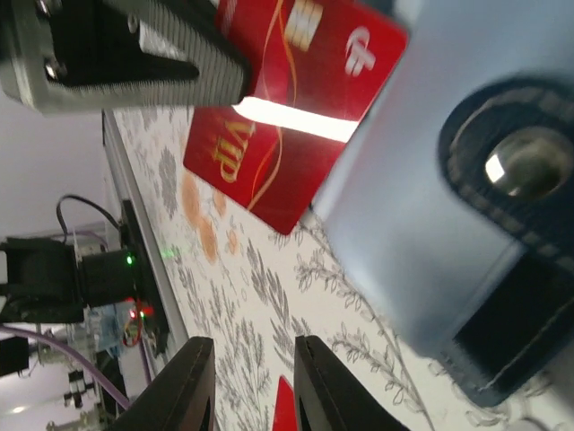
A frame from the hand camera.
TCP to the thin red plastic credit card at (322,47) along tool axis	4.6 centimeters
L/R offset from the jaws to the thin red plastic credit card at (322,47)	right 1.6 centimeters
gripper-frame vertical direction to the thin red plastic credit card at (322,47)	up
